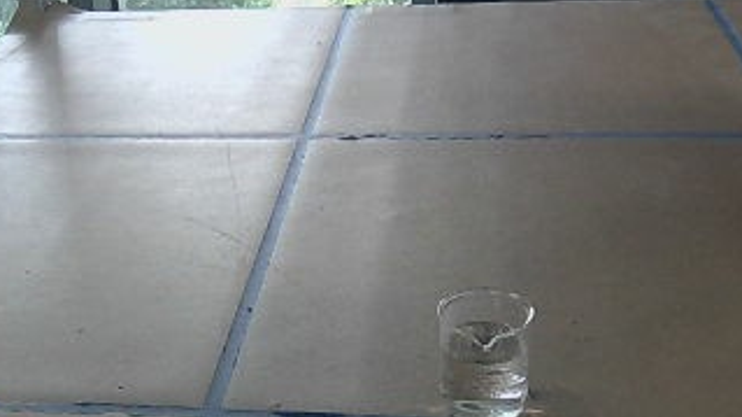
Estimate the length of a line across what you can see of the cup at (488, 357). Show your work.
Physical span ≈ 4.5 cm
Edges: (440, 357), (526, 357)
Span in the image = 526 - 440 = 86 px
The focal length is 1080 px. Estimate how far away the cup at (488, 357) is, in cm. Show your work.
Depth = focal length · physical span / span in the image = 1080 · 4.5 / 86 = 56.5 cm
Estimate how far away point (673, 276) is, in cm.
69.8
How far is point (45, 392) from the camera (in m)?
0.63
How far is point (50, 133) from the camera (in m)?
0.99
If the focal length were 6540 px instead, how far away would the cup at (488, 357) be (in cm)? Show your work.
Depth = focal length · physical span / span in the image = 6540 · 4.5 / 86 = 342.2 cm
